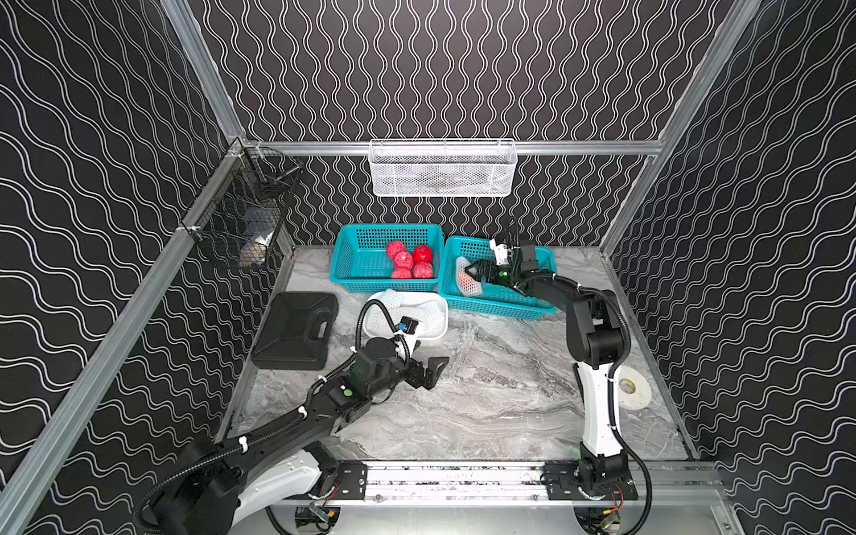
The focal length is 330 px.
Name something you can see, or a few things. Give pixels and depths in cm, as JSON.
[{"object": "netted apple", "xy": [394, 248], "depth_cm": 113.7}]
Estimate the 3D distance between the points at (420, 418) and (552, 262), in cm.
62.0
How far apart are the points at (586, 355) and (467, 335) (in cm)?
43.0
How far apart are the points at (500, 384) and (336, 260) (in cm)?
61.7
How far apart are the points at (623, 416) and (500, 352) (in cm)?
34.3
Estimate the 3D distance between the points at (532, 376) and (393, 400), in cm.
38.8
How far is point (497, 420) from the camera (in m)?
0.85
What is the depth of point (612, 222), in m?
1.17
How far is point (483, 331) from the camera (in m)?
1.01
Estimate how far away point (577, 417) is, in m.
0.86
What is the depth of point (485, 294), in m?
1.10
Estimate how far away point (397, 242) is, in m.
1.15
